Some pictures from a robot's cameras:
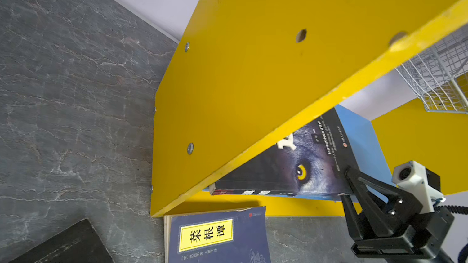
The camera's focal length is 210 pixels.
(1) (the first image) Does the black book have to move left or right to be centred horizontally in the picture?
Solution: right
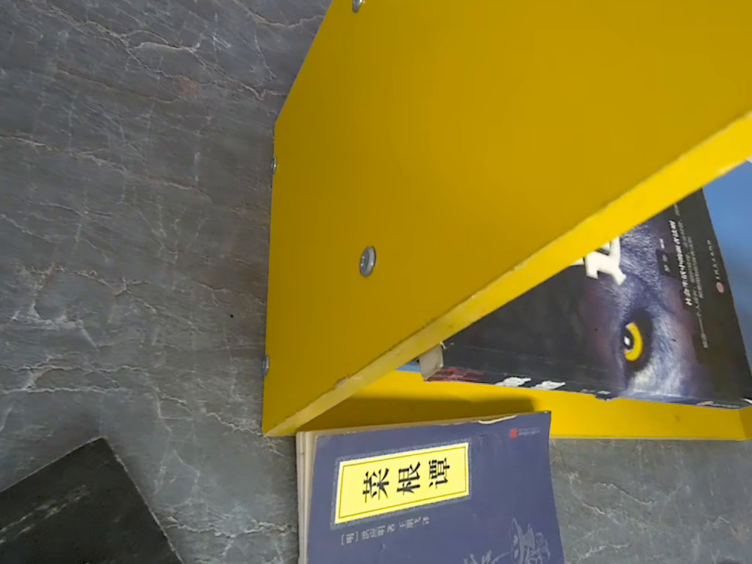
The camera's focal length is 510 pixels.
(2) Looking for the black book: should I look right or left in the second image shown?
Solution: right
